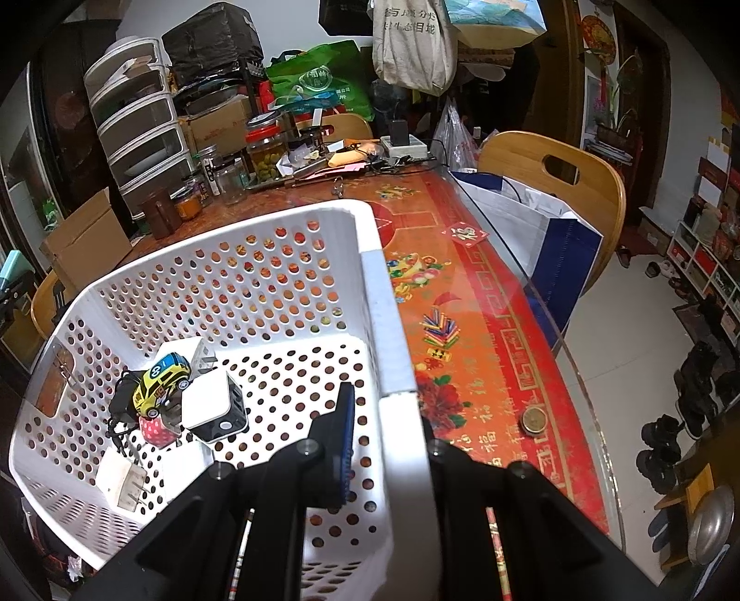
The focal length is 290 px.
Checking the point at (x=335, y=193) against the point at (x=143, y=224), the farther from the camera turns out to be the point at (x=143, y=224).
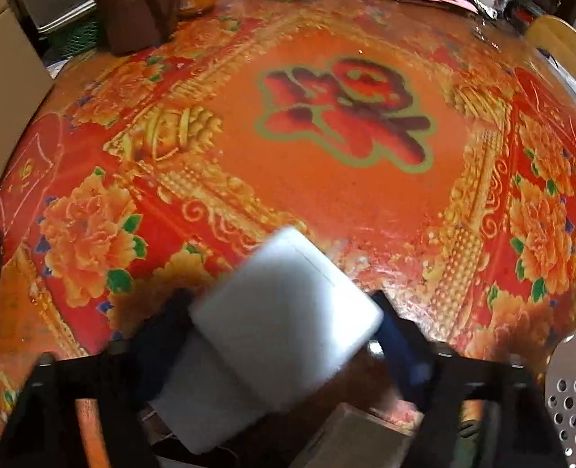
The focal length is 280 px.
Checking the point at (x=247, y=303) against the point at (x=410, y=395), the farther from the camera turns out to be the point at (x=247, y=303).
